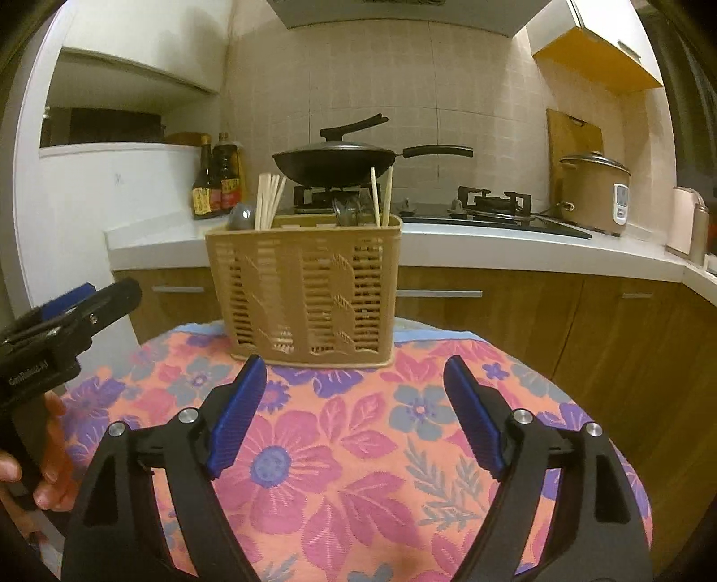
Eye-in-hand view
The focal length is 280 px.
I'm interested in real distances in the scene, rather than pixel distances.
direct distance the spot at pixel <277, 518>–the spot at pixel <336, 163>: 59.4 centimeters
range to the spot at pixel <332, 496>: 14.8 centimeters
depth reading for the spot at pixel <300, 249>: 22.6 centimeters
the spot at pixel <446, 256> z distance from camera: 38.3 centimeters
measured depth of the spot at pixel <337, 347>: 27.0 centimeters
